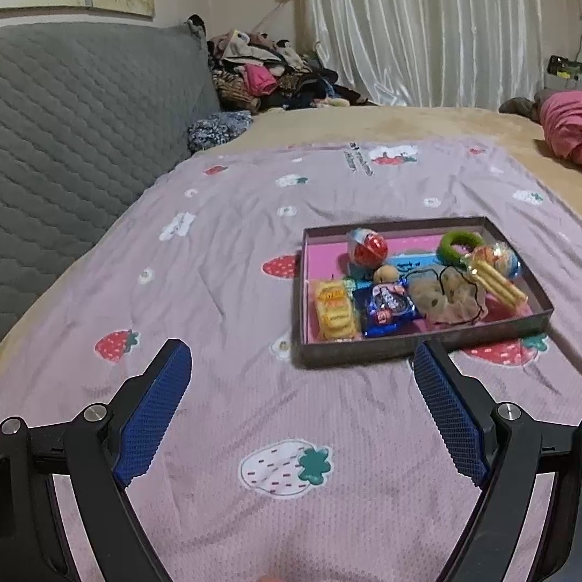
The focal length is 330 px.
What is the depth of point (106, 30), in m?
0.751
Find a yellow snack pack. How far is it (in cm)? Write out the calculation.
Location: (336, 311)
Opposite edges: (317, 314), (354, 307)
Size in pixels = sqrt((354 - 317)^2 + (314 - 307)^2) = 38 px
True size ≈ 4.2 cm
Distance = focal length * true size / size in pixels = 330 * 4.2 / 38 = 36.5 cm
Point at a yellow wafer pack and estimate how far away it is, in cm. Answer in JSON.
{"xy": [499, 284], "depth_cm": 33.8}
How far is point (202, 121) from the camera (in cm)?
126.4
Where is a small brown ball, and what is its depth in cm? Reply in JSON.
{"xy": [386, 274], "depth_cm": 41.0}
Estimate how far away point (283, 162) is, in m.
0.844
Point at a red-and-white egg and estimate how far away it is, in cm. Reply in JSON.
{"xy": [367, 249], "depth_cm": 42.8}
